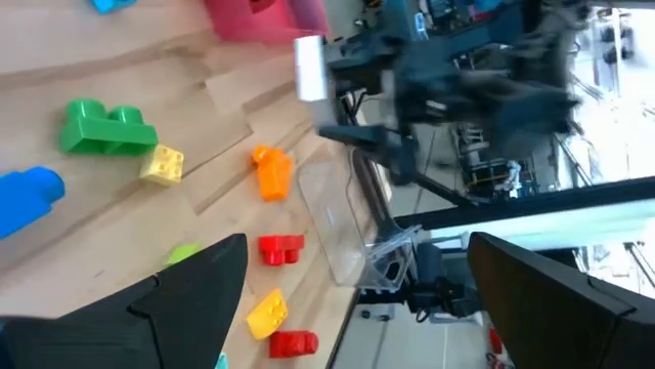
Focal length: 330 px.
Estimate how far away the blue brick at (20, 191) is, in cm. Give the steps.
Actual span ≈ 3.3 cm
Endpoints: (10, 172), (36, 219)
Span in pixels = √((36 − 10)² + (219 − 172)²) = 54 px
Depth = focal length × actual span / span in pixels = 330 × 3.3 / 54 = 20.2 cm
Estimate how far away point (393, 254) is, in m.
0.701
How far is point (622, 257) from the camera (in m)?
3.906
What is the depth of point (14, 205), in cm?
20.6
